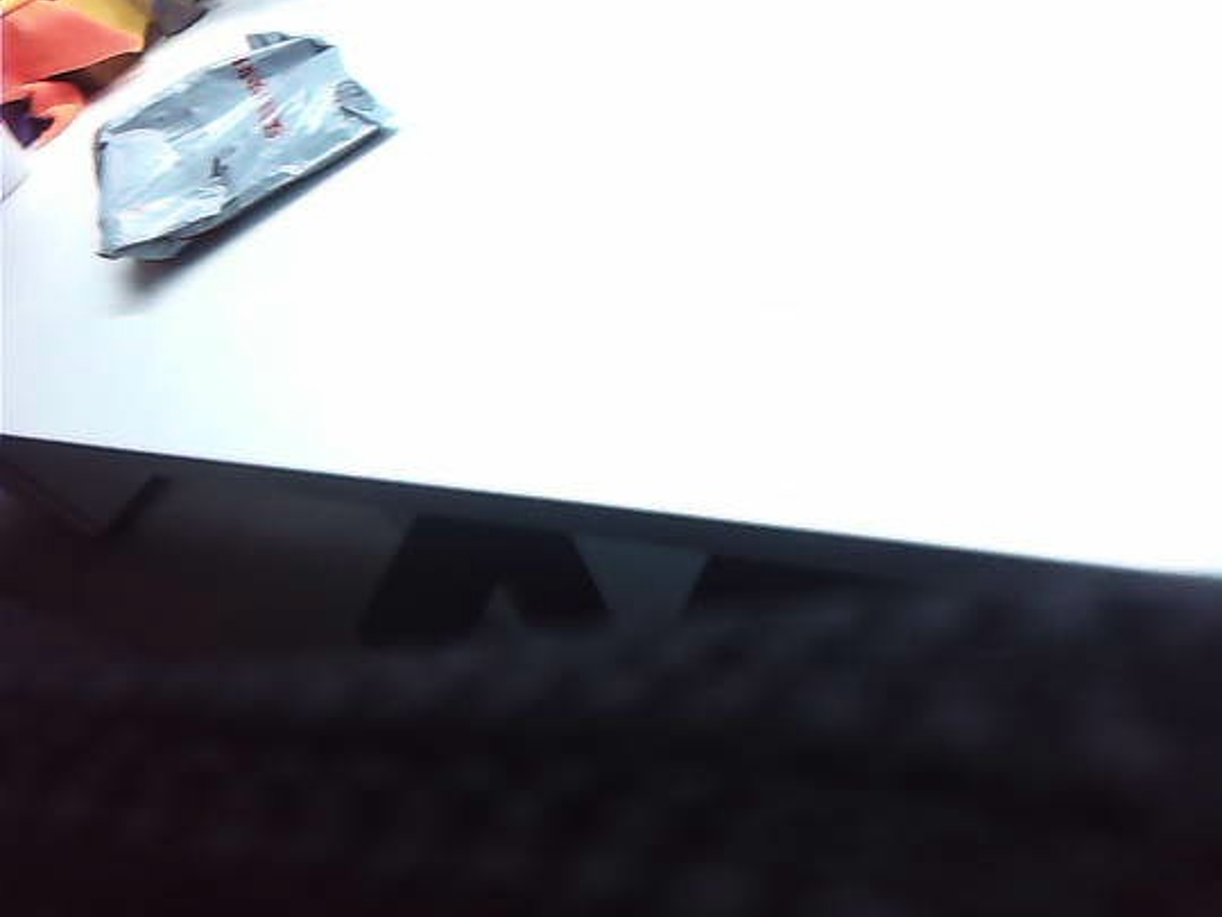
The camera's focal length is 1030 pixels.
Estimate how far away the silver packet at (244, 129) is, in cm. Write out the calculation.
True size ≈ 20.6 cm
Edge pixels: (98, 217), (344, 69)
Size in pixels = √((344 - 98)² + (217 - 69)²) = 287 px
Depth = focal length · true size / size in pixels = 1030 · 20.6 / 287 = 73.9 cm
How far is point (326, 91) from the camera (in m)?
0.786
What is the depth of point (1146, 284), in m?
0.356
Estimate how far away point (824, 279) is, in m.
0.428
